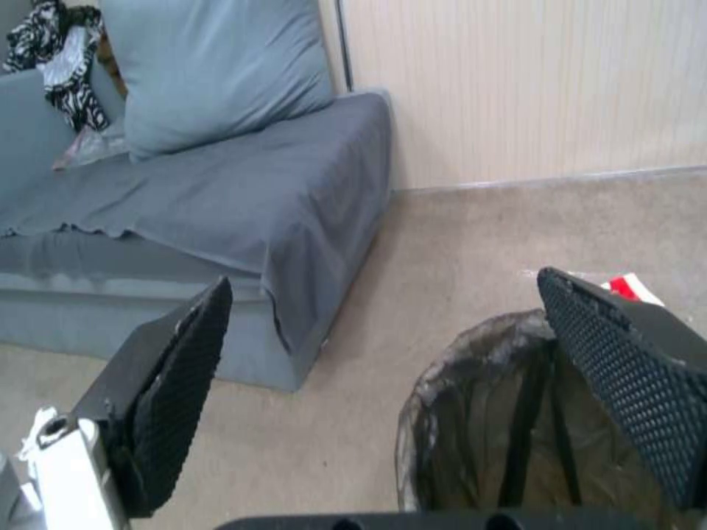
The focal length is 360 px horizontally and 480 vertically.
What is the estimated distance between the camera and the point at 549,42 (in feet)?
3.307

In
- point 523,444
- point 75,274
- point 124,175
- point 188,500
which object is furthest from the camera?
point 124,175

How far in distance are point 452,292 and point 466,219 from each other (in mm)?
304

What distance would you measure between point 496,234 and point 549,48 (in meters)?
0.432

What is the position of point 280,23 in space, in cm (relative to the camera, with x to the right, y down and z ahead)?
(-21.3, -55.0, 106.6)

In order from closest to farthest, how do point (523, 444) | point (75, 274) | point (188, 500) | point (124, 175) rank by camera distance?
point (523, 444), point (188, 500), point (75, 274), point (124, 175)

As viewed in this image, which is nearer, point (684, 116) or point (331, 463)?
point (331, 463)

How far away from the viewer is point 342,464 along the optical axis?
1.934ft

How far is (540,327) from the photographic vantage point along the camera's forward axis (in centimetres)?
33.7

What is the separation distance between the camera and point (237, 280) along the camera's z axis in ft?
1.924

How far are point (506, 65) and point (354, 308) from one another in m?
0.720

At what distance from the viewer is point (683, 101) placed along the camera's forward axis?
97.2cm

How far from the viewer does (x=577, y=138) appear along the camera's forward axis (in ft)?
3.563

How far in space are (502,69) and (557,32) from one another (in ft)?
0.496

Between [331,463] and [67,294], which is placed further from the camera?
[67,294]

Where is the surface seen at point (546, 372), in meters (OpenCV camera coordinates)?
(0.193, 0.076, 0.355)

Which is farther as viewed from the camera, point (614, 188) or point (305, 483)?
point (614, 188)

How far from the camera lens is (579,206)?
1.008 meters

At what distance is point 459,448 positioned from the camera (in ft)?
1.183

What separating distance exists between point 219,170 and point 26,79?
104.1cm

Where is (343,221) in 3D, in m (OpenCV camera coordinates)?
(-0.019, -0.078, 0.768)

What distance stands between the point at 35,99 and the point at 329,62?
1.082m

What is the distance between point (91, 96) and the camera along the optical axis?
1.346m
